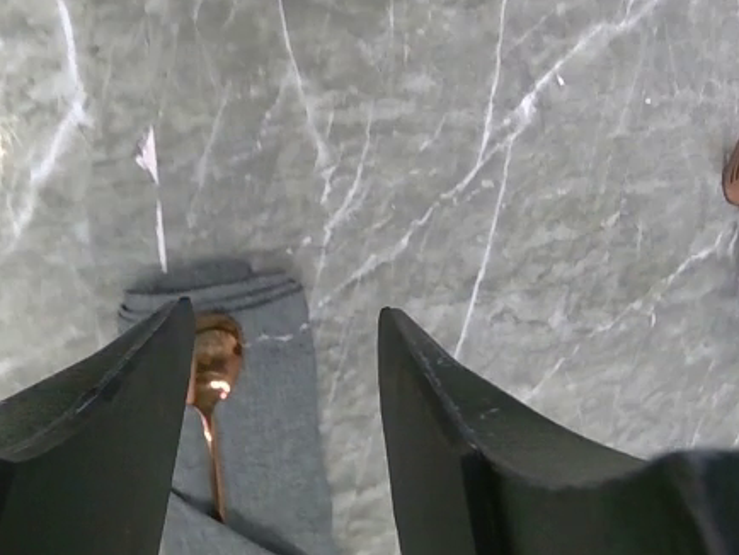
[request] depth of the spot at (550, 329)
Measure in cm. Answer in JSON.
[reply] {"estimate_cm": 45.4}
[request] From this vantage point, how far off is the spot at (2, 417)? Measure in cm. Answer in JSON.
[reply] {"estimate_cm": 7.9}
[request] Looking at this photo, what's the depth of the spot at (494, 160)? Measure in cm. Answer in JSON.
[reply] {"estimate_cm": 41.4}
[request] Give me the depth of the spot at (40, 298). Measure in cm. Answer in JSON.
[reply] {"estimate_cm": 31.0}
[request] Along the viewing direction, how far away is the spot at (36, 508)? Measure in cm. Answer in JSON.
[reply] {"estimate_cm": 6.5}
[request] What's the spatial distance between the spot at (583, 356) and the spot at (2, 417)? Measure in cm. Answer in JSON.
[reply] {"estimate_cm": 43.6}
